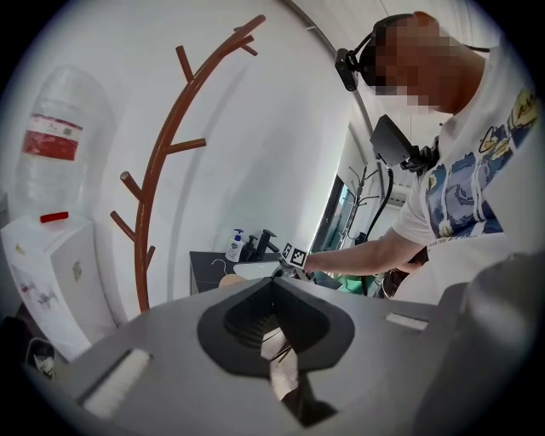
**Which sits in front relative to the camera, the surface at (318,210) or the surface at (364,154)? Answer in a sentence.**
Between the surface at (318,210) and the surface at (364,154), the one that comes first in depth is the surface at (318,210).

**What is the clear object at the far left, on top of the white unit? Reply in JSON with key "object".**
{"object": "large water bottle"}

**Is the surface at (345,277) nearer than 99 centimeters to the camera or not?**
No.

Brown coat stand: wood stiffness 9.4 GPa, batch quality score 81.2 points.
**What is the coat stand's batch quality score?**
81.2 points

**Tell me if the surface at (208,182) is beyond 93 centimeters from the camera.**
No.

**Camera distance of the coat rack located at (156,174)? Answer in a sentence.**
From the viewpoint of this photo, the coat rack located at (156,174) is 21 centimeters away.

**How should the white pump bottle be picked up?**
Grip it around the body and keep it upright, without pressing the pump.

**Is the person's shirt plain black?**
No, the shirt is white with a colourful print.

